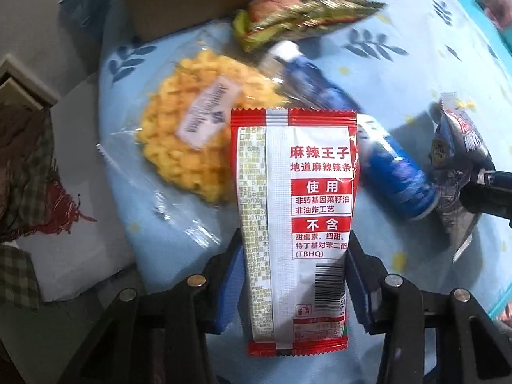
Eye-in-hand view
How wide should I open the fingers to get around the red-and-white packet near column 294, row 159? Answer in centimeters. 4.7
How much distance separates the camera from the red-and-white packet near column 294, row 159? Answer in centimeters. 10.3
